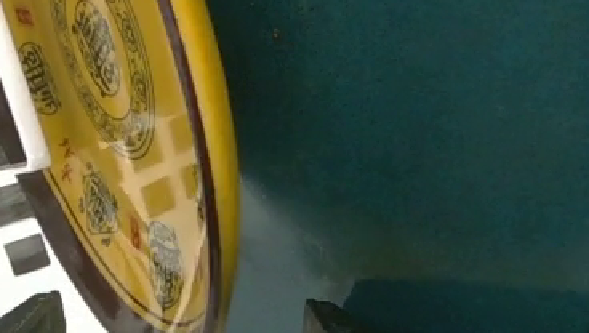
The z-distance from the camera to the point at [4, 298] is 9.3 inches.
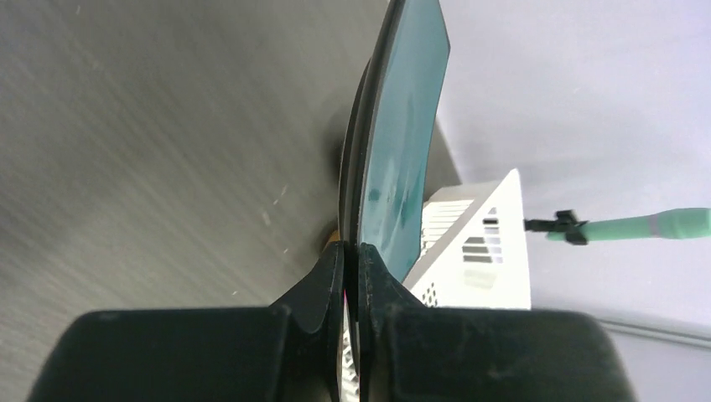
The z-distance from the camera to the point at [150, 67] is 11.7 inches.
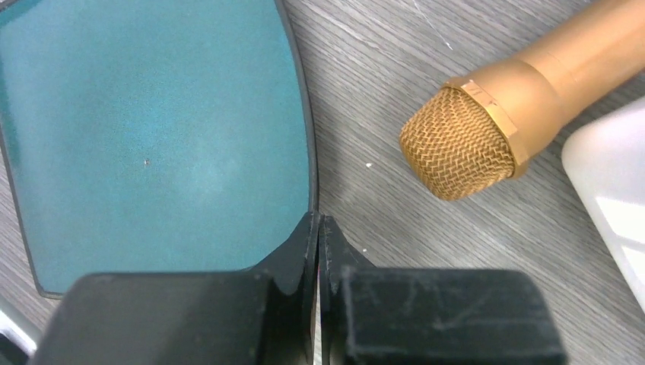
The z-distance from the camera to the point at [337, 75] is 6.9 inches.
